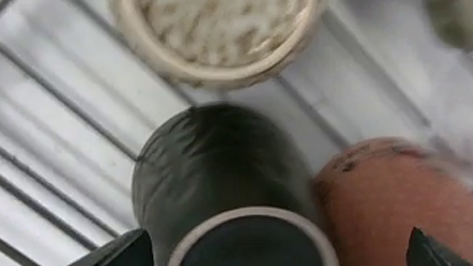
To move the pink mug farther from the frame's centre, would a right or left pan of the camera help?
Left
Moving the dark cup only sideways to close the gap with the pink mug, does it go left or right?
Right
When a scanner sweeps this picture from top to bottom, does it reach the pink mug earlier than the dark cup?
Yes
